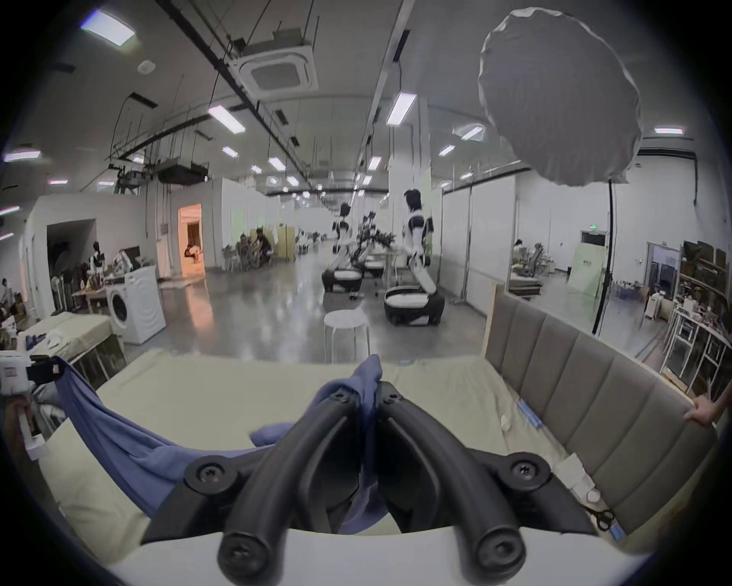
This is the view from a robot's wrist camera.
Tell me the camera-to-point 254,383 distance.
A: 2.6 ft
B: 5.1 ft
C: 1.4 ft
A: 2.6 ft
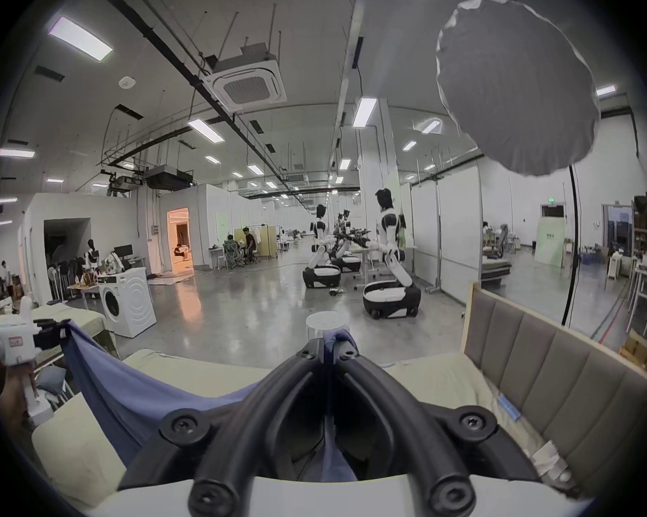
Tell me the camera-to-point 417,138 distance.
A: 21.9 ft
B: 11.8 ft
A: 21.9 ft
